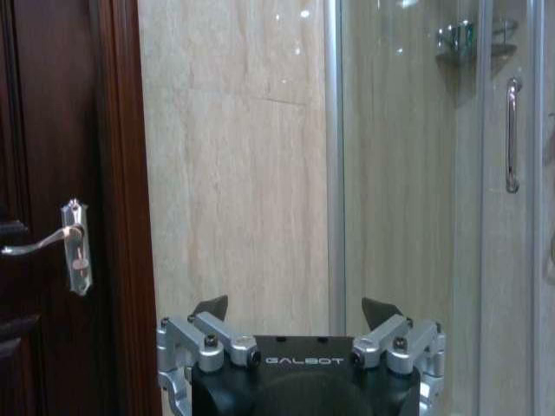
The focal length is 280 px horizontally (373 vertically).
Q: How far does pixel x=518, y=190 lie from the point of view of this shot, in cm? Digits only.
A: 53.5
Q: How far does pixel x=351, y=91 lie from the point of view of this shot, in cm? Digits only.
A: 80.6
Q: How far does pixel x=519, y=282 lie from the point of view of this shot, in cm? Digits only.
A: 54.2
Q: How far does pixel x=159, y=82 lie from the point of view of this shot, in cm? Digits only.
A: 58.3
